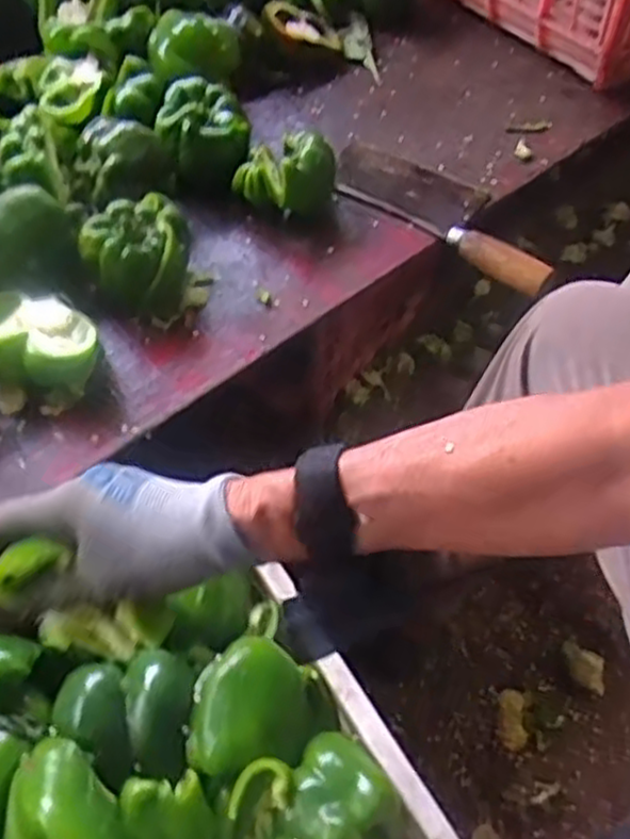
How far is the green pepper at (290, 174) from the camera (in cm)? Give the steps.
Edges: (232, 179), (335, 179)
Actual size parallel to the image plane ≈ 9.5 cm
Size in pixels = 335 − 232 = 103 px
Focal length ≈ 790 px
Depth = focal length × actual size / size in pixels = 790 × 9.5 / 103 = 72.9 cm
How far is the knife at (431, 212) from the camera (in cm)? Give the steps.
Edges: (340, 155), (556, 275)
Actual size parallel to the image plane ≈ 23.3 cm
Size in pixels = √((556 − 340)² + (275 − 155)²) = 247 px
Depth = focal length × actual size / size in pixels = 790 × 23.3 / 247 = 74.5 cm
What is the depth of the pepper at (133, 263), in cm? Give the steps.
Edges: (151, 192), (151, 316)
Actual size parallel to the image plane ≈ 10.2 cm
Size in pixels = 316 − 192 = 124 px
Depth = focal length × actual size / size in pixels = 790 × 10.2 / 124 = 65.0 cm
